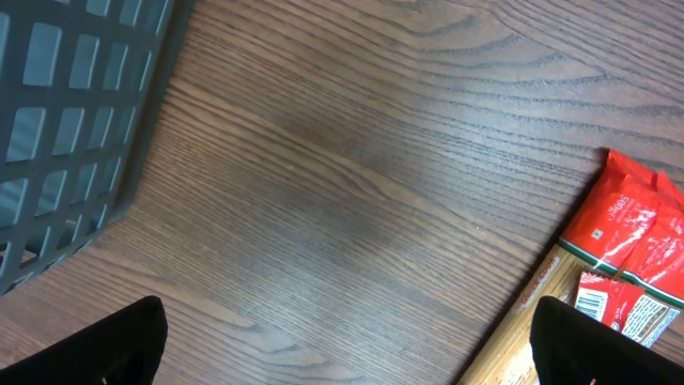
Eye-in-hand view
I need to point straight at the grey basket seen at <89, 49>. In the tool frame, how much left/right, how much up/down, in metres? left: 0.123 and up: 0.062
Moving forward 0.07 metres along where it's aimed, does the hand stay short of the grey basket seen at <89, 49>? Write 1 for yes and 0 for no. 1
